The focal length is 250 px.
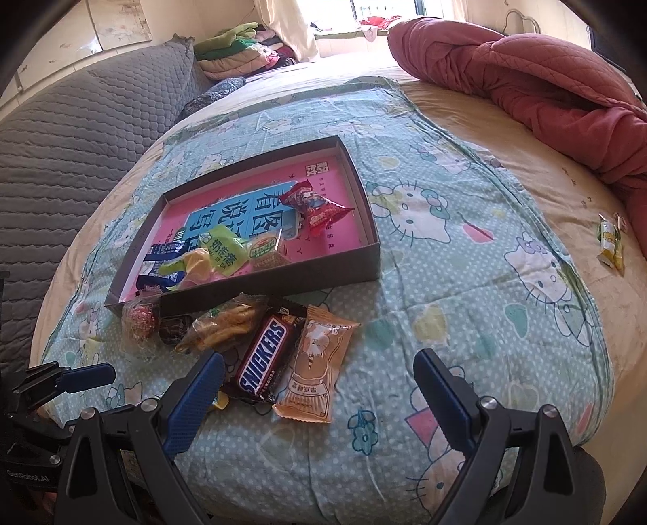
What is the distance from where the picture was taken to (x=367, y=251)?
172mm

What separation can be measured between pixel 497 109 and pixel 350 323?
0.694m

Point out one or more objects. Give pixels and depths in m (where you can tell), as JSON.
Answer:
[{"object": "cartoon-cat quilt", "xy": [445, 250], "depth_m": 0.198}, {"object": "sunlit window", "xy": [375, 8]}, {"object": "rumpled red comforter", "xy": [525, 81]}, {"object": "bed", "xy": [464, 133], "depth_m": 0.322}, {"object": "grey quilted headboard", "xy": [72, 133]}]

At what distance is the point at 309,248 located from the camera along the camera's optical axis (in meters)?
0.222

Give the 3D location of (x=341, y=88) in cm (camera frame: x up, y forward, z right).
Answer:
(54.1, 53.3, 5.7)

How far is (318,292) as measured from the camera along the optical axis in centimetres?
20.2

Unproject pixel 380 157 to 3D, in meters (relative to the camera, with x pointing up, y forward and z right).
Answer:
(0.175, 0.309, 0.083)

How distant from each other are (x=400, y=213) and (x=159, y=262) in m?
0.264

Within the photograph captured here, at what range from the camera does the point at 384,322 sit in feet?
0.557

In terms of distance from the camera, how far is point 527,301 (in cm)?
15.3

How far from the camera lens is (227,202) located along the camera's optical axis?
310 millimetres

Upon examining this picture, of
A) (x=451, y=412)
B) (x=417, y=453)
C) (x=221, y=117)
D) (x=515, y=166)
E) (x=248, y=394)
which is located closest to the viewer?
(x=451, y=412)

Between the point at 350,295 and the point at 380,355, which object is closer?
the point at 380,355

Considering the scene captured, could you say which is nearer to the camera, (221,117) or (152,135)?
(221,117)

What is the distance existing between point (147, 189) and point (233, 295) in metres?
0.476

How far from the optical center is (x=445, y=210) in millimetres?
233

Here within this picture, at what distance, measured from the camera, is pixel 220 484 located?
0.401ft

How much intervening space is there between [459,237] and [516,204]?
0.366ft
